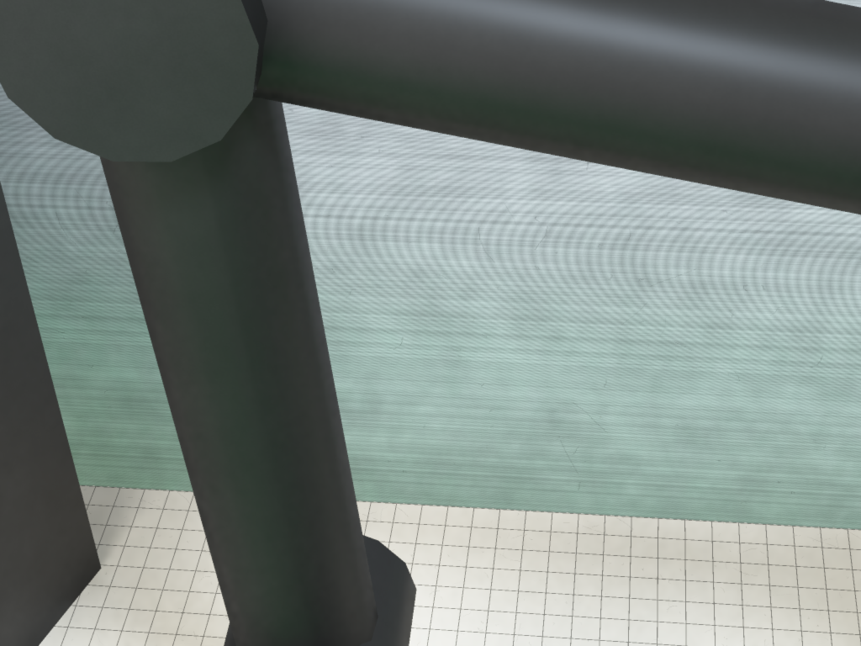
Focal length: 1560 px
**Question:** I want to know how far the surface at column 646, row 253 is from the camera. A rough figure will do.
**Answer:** About 1.3 m.

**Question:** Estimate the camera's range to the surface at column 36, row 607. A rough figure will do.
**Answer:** About 1.1 m.

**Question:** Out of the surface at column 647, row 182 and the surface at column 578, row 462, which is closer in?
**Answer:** The surface at column 647, row 182.

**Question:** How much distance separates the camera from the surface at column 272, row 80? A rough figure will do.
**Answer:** About 0.6 m.

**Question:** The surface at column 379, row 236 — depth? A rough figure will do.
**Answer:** About 1.3 m.

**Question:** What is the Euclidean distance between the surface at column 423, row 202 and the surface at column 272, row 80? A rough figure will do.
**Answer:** About 0.7 m.

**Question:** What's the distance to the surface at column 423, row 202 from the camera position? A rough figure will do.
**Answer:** About 1.3 m.

